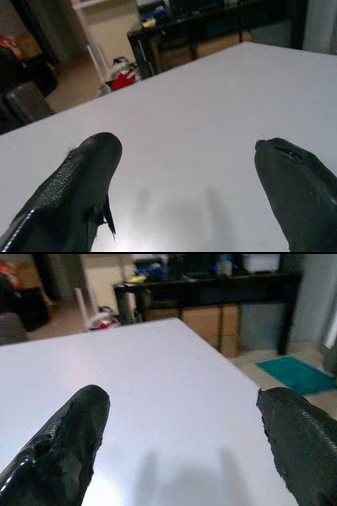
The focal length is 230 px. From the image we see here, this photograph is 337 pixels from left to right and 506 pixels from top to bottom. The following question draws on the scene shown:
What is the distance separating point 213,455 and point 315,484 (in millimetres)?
179

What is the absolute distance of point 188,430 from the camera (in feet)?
0.90

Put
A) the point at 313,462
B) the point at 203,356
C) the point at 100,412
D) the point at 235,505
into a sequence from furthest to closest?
the point at 203,356
the point at 235,505
the point at 100,412
the point at 313,462

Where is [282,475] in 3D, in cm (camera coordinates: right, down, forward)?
(4.2, 3.5, 8.4)

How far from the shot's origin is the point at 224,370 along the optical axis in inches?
15.55

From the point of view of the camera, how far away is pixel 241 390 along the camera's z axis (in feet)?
1.11

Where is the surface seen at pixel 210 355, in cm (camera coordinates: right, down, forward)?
(8.2, -4.7, 44.7)

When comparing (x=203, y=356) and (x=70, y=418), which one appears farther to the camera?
(x=203, y=356)

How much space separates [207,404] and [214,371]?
0.312 ft

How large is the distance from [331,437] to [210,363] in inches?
14.27

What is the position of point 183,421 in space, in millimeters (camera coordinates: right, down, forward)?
(19, 53, 289)

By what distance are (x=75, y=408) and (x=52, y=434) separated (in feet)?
0.04

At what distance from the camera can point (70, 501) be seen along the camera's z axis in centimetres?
6.6

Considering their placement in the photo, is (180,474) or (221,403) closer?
(180,474)

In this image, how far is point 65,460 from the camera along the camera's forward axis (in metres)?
0.06

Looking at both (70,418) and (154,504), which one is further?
(154,504)

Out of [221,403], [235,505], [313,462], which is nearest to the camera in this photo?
[313,462]

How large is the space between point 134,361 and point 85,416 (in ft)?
1.27

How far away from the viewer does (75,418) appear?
72mm

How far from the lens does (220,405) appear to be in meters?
0.31

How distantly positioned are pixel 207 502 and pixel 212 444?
0.07 m

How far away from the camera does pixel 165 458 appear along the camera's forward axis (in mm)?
241

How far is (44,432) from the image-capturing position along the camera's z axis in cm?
6.4
